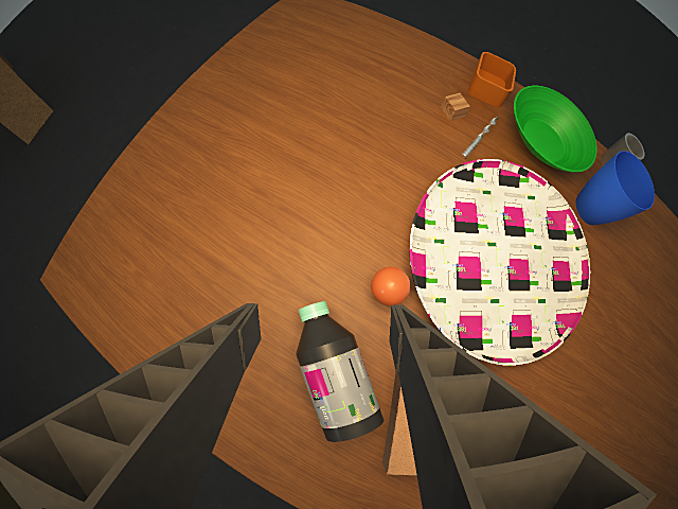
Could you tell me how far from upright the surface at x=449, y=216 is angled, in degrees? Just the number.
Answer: 90
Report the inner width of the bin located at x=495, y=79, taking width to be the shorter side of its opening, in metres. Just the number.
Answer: 0.05
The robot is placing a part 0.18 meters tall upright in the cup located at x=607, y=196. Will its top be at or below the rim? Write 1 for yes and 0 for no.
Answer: 0
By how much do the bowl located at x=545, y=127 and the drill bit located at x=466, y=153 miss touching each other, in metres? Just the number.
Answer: 0.03
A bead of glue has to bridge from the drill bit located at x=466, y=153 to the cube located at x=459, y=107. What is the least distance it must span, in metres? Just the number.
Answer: 0.03
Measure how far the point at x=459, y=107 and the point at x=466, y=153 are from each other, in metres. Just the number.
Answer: 0.07
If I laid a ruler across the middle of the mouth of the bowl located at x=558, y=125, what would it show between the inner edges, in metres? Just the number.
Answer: 0.15
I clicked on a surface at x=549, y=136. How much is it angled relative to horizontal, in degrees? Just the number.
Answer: 0
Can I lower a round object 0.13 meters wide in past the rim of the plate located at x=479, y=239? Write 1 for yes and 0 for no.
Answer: 1
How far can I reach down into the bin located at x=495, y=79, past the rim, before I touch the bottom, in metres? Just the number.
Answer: 0.04
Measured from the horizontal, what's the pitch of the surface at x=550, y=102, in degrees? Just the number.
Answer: 52
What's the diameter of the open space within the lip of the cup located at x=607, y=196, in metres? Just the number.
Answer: 0.08
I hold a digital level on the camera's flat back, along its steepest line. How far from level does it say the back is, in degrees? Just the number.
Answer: 14
